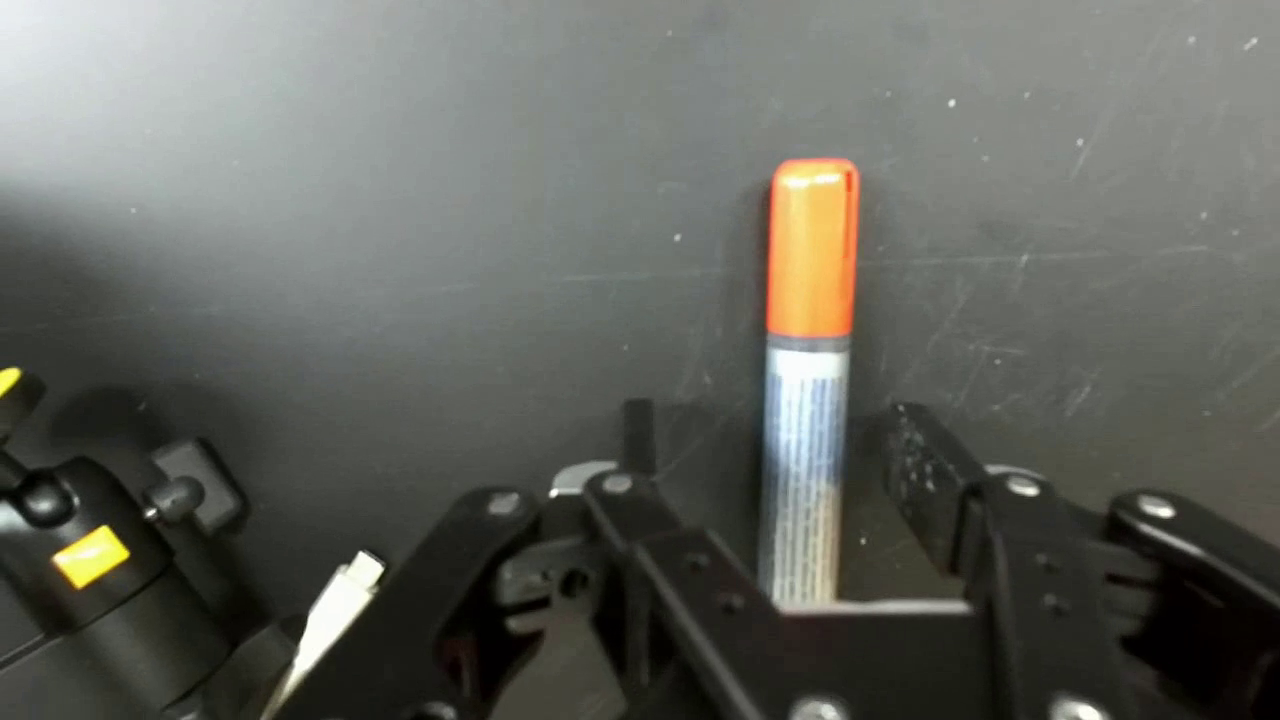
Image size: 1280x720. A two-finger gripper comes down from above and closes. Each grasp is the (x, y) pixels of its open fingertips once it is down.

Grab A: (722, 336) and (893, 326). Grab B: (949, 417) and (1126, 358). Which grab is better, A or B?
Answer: A

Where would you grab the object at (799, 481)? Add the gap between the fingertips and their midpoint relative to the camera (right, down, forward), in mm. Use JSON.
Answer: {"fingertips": [[721, 380], [889, 379]], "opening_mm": 39, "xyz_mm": [37, 4, 171]}

